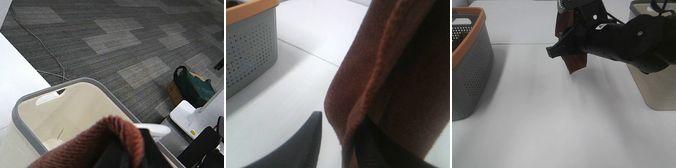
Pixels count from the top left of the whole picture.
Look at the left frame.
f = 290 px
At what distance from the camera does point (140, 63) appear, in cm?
It's about 310.0 cm away.

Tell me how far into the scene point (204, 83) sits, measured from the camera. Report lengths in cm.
Maybe 277.1 cm.

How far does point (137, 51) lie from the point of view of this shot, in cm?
Around 327.5 cm.

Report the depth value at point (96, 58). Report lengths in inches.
I'd say 107.1 in.

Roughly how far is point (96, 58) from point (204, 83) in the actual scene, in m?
They're about 1.076 m apart.

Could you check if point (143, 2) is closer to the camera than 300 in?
Yes.

